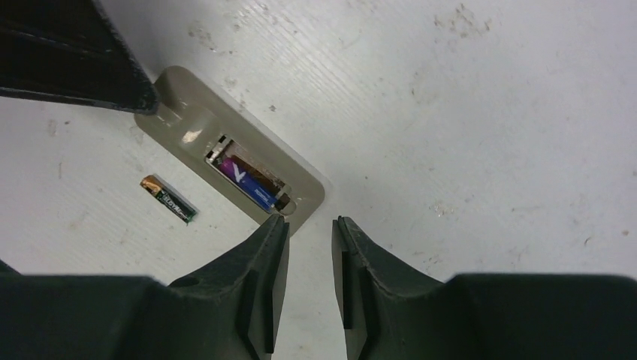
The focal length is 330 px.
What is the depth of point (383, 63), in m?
0.219
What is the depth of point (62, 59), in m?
0.140
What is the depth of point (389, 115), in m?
0.226
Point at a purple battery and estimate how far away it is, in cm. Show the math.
Position in the image: (230, 169)
Endpoints: (222, 161), (272, 206)
Span in the image = √((272 - 222)² + (206 - 161)²) = 67 px
True span ≈ 4.3 cm
Distance = focal length · true span / span in the image = 330 · 4.3 / 67 = 21.2 cm
